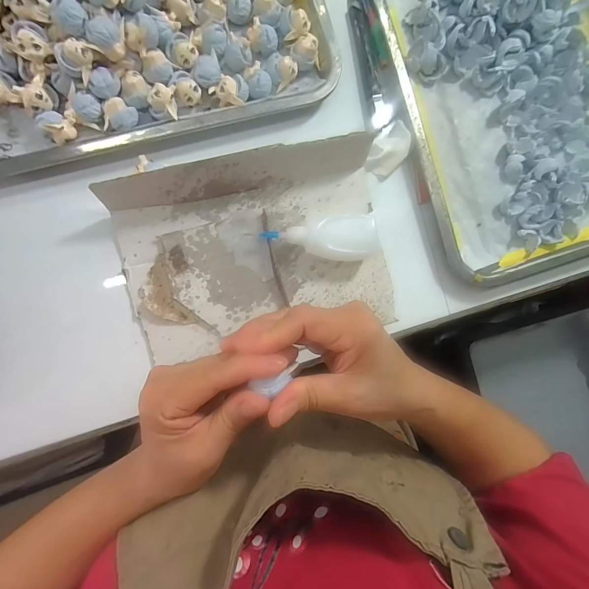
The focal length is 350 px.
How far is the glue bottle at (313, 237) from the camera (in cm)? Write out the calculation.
Opposite edges: (259, 235), (378, 235)
Physical size ≈ 10.8 cm
Apparent size = 378 − 259 = 119 px
Distance from the camera = focal length × physical size ÷ apparent size = 350 × 10.8 ÷ 119 = 31.8 cm
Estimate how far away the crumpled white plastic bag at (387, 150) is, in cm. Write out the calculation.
Opposite edges: (408, 129), (366, 172)
Physical size ≈ 5.8 cm
Apparent size = √((408 − 366)² + (172 − 129)²) = 60 px
Distance from the camera = focal length × physical size ÷ apparent size = 350 × 5.8 ÷ 60 = 33.8 cm
